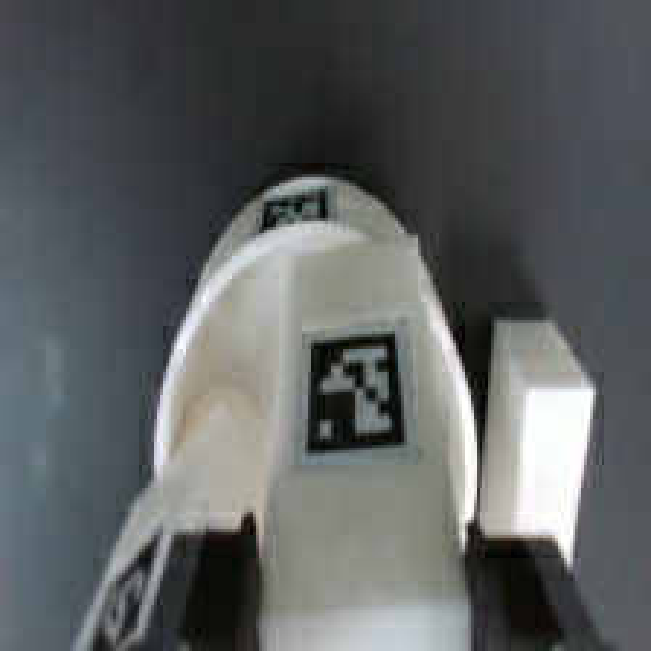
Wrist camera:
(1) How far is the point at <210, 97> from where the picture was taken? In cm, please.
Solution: about 15.0 centimeters
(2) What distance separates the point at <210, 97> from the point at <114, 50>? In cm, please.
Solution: about 3.1 centimeters
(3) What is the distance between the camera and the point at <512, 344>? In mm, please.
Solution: about 156 millimeters
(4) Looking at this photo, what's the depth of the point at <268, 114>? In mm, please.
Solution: about 151 millimeters
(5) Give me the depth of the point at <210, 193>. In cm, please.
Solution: about 15.7 centimeters
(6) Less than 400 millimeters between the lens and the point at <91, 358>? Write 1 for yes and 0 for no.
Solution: 1
